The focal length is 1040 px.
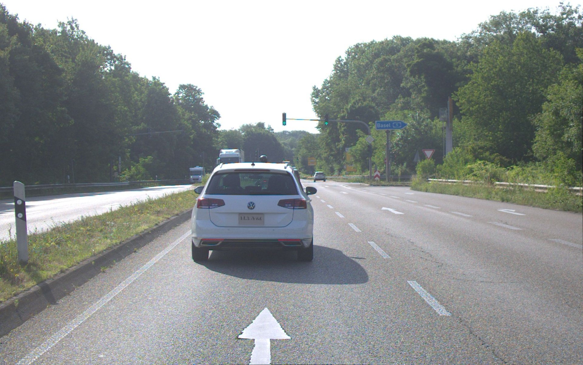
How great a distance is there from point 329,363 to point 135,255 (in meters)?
8.51

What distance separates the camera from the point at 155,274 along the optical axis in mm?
13753

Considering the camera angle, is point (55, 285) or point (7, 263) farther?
point (7, 263)

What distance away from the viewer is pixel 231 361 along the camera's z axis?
26.0 ft

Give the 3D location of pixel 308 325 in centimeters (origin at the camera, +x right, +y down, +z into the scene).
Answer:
(18, 136, 976)

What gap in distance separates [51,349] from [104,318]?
1736 mm

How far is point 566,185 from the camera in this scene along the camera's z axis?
1416 inches

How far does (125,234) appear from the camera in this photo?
707 inches

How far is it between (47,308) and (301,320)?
8.58 ft

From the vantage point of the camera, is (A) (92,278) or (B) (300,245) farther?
(B) (300,245)

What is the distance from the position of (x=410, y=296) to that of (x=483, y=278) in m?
2.14

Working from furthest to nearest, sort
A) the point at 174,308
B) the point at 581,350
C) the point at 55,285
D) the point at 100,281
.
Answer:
1. the point at 100,281
2. the point at 55,285
3. the point at 174,308
4. the point at 581,350

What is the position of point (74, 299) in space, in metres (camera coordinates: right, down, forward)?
(-2.33, 1.30, 11.26)

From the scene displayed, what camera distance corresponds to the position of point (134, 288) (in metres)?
12.2

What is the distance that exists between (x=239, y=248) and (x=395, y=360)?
19.7ft

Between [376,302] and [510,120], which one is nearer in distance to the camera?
[376,302]

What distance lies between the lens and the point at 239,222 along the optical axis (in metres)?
13.8

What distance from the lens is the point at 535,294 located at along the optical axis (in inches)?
470

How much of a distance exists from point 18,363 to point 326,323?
3.17 m

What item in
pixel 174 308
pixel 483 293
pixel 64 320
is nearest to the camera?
pixel 64 320

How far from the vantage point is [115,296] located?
11486 mm

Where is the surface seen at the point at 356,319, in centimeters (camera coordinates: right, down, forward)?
(65, 135, 1012)

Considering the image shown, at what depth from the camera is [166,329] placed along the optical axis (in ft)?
31.0
